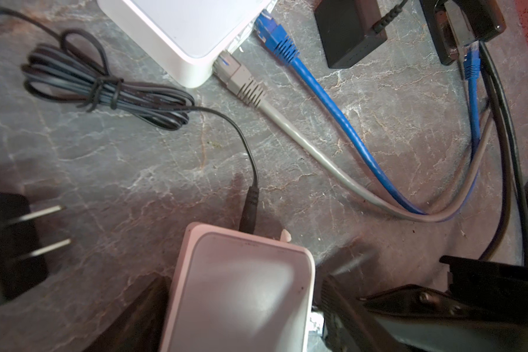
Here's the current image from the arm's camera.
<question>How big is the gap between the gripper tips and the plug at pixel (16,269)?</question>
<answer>Approximately 3.3in.</answer>
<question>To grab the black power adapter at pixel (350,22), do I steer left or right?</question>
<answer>Right.</answer>
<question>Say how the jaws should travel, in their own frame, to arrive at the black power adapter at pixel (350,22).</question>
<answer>3.1in right; 4.5in up; 4.3in forward.</answer>
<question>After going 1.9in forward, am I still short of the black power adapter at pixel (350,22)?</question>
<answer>Yep.</answer>
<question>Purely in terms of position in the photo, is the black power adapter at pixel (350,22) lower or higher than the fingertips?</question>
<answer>Higher.</answer>
